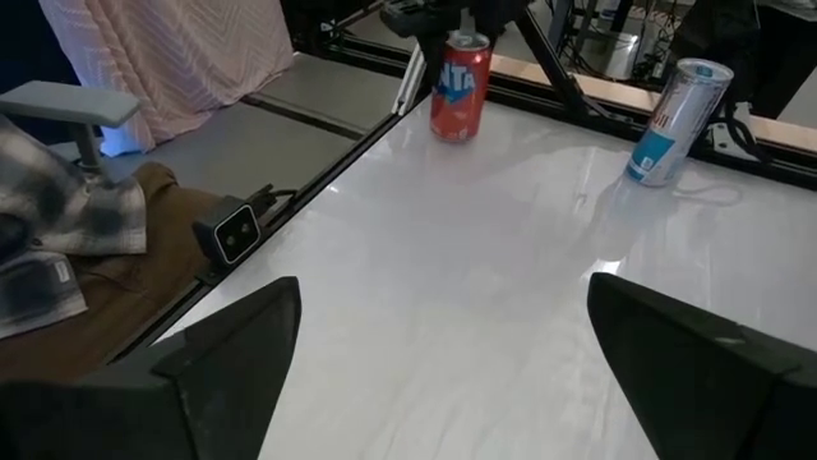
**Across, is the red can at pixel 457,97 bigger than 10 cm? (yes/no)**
No.

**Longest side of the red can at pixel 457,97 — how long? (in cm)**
About 12.8 cm.

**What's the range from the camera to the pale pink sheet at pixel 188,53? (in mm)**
It's about 1988 mm away.

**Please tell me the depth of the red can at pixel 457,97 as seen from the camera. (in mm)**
Roughly 514 mm from the viewpoint.

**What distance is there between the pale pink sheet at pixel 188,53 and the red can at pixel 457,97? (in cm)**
It's about 197.6 cm.

